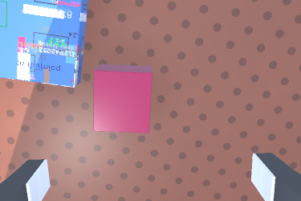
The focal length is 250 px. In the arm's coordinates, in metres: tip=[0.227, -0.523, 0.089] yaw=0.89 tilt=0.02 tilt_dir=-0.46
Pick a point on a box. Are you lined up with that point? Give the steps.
Box: at (15, 1)
Going straight down, the gripper lands at: (147, 111)
Offset right in the image ≈ -0.104 m
Offset up in the image ≈ 0.093 m
Image right, in the arm's axes = (cos(yaw), sin(yaw)) = (cos(0.89), sin(0.89)) = (0.629, 0.777)
Image up, in the arm's axes = (-sin(yaw), cos(yaw)) = (-0.777, 0.629)
Move = offset right × image right + offset up × image up = -0.104 × (0.629, 0.777) + 0.093 × (-0.777, 0.629) = (-0.138, -0.022) m
New position = tip + move = (0.227, -0.523) + (-0.138, -0.022) = (0.089, -0.545) m
Distance to move = √((-0.138)² + (-0.022)²) = 0.140 m
Lined up (within 0.02 m)? 0.140 ≥ 0.02, so no
